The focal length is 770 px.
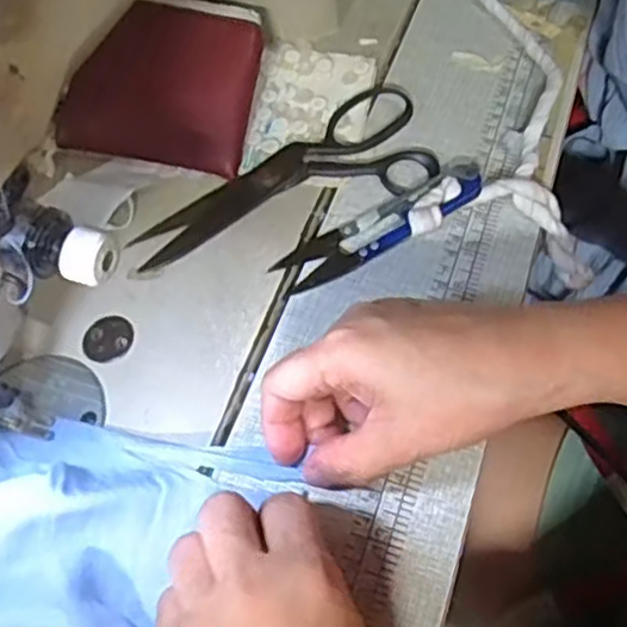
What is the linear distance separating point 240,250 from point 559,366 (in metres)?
0.186

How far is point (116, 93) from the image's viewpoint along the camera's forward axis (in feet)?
1.381

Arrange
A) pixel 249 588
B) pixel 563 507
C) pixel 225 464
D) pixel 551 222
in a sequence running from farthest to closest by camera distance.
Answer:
pixel 563 507, pixel 551 222, pixel 225 464, pixel 249 588

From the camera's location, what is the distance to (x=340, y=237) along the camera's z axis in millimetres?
403

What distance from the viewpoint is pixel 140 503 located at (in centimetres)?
33.8

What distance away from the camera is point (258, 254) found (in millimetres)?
406

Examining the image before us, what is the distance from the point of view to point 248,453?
0.354 meters

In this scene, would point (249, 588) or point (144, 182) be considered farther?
point (144, 182)

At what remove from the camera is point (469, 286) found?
388 millimetres

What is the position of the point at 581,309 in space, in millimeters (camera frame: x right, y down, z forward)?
(107, -2, 302)

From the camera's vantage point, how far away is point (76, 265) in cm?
26.5

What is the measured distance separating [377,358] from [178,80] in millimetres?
211

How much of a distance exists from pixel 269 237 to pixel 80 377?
0.115 meters

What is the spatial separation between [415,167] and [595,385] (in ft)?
0.581

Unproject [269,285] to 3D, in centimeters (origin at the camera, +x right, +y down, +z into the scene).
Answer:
(-2.1, -1.6, 39.8)

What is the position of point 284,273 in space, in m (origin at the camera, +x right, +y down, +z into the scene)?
(-0.014, -0.022, 0.399)

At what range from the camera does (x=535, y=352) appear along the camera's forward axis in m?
0.288

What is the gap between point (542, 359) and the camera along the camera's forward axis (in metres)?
0.288

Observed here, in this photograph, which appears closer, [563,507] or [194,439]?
[194,439]

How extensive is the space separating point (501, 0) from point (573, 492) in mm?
320

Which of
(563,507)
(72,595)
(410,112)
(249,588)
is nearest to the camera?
(249,588)

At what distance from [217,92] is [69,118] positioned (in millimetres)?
88

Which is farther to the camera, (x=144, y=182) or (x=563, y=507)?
(x=563, y=507)
